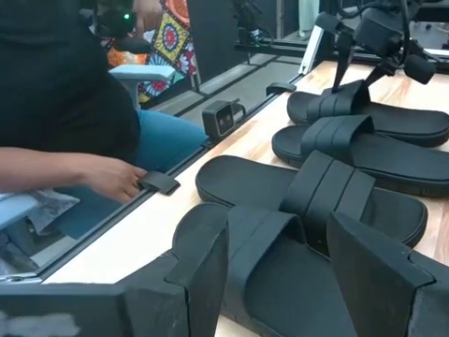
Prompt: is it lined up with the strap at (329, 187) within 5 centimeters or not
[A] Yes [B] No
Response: [B] No

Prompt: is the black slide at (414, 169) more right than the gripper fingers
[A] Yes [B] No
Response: [A] Yes

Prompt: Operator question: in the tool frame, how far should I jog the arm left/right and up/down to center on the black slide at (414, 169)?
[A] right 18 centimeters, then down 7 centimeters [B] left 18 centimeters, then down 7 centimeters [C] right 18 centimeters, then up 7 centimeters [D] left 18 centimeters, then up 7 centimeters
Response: [A] right 18 centimeters, then down 7 centimeters

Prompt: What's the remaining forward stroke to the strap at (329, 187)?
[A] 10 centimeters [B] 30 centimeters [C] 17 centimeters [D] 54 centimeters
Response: [C] 17 centimeters

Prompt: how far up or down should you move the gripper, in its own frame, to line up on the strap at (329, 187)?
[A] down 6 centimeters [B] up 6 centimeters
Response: [A] down 6 centimeters

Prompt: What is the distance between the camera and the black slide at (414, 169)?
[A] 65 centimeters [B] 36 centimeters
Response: [B] 36 centimeters

